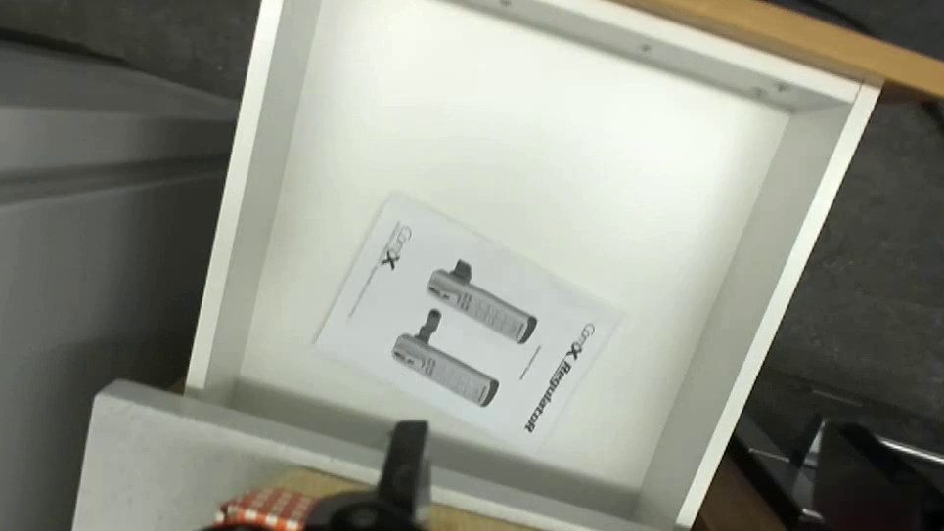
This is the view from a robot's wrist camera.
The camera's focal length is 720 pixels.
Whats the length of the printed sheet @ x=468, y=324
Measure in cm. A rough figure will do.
Roughly 22 centimeters.
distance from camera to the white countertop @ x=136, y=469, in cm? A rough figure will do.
Roughly 46 centimeters.
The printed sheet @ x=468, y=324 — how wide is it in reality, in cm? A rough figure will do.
Roughly 15 centimeters.
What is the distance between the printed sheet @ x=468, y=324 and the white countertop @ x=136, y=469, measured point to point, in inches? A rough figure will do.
Roughly 11 inches.
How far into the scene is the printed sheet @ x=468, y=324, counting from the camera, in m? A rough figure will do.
Roughly 0.60 meters.
